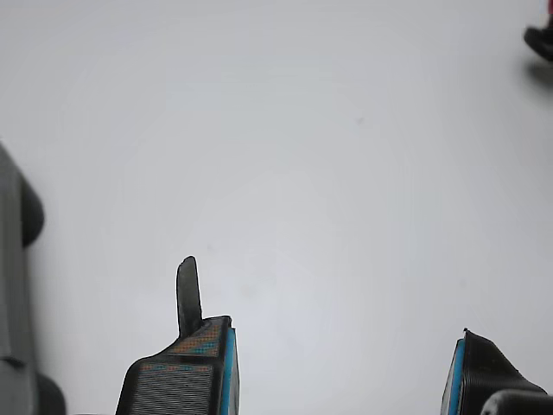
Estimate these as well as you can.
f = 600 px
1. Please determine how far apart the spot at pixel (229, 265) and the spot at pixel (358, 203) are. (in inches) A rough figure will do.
Taking depth into account, the spot at pixel (229, 265) and the spot at pixel (358, 203) are 3 in apart.
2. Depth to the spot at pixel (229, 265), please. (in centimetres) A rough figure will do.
The camera is separated from the spot at pixel (229, 265) by 33 cm.
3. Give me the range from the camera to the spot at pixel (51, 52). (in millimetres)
From the viewpoint of this photo, the spot at pixel (51, 52) is 386 mm away.
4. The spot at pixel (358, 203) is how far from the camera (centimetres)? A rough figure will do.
The range from the camera to the spot at pixel (358, 203) is 34 cm.
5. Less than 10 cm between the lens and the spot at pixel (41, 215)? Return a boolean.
false
